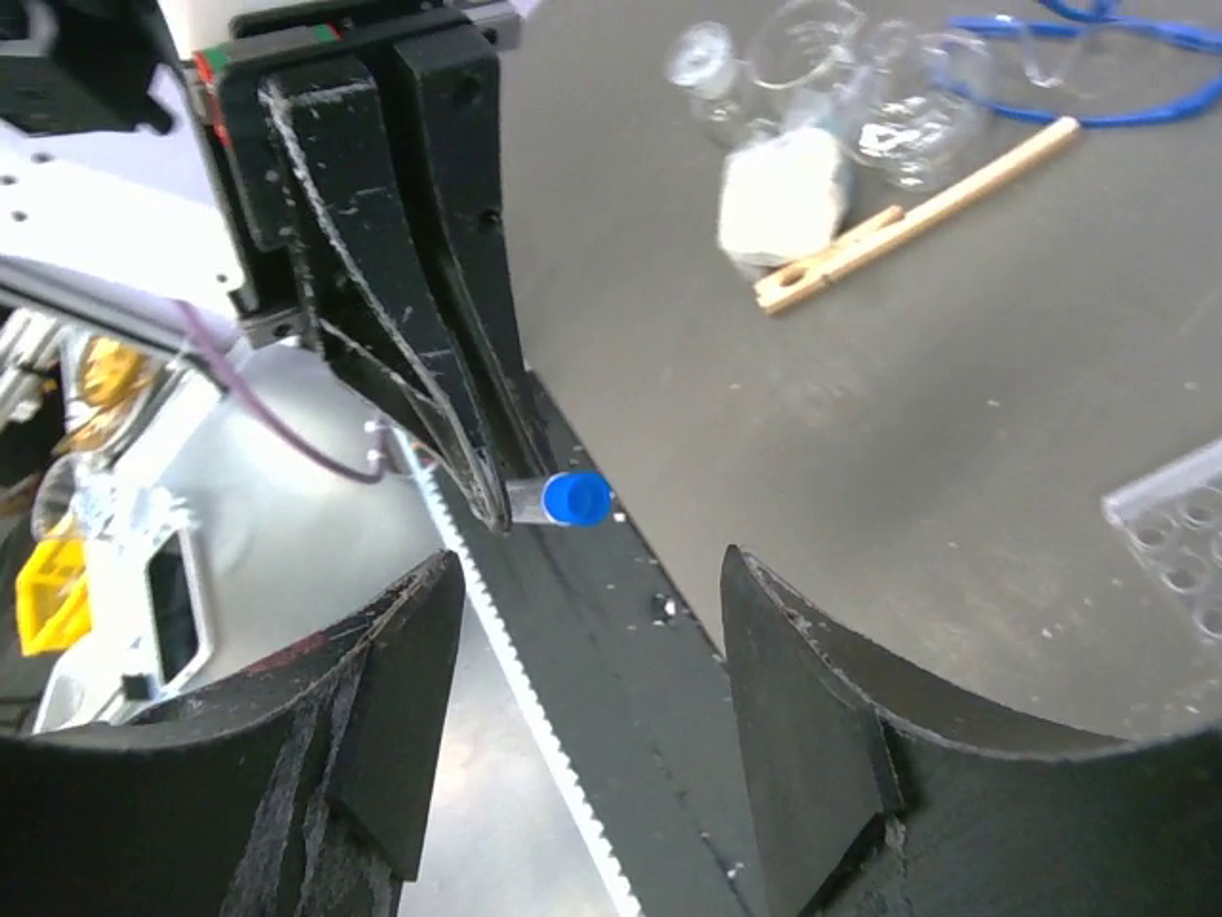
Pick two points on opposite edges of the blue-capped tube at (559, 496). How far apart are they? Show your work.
Real span ≈ 1.2 cm
Opposite edges: (559, 474), (559, 524)
Span in pixels = 524 - 474 = 50 px
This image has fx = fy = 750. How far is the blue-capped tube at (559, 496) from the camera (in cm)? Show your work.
Depth = focal length · real span / span in pixels = 750 · 1.2 / 50 = 18.0 cm
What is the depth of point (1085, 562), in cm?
32.9
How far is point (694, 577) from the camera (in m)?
0.43
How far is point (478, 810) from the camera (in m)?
0.47
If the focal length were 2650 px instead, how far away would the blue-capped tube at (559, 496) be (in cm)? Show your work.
Depth = focal length · real span / span in pixels = 2650 · 1.2 / 50 = 63.6 cm
